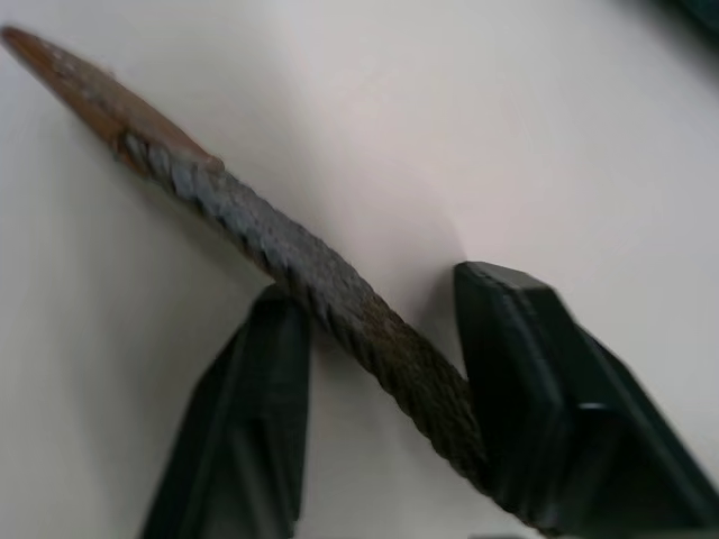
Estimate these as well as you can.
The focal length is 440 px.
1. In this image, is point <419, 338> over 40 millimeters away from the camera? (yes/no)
Yes
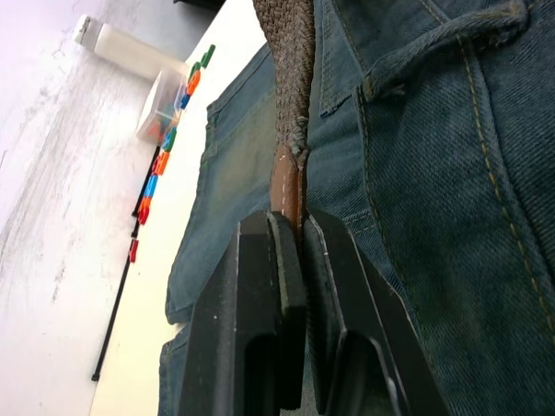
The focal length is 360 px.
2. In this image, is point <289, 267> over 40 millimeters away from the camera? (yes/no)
Yes
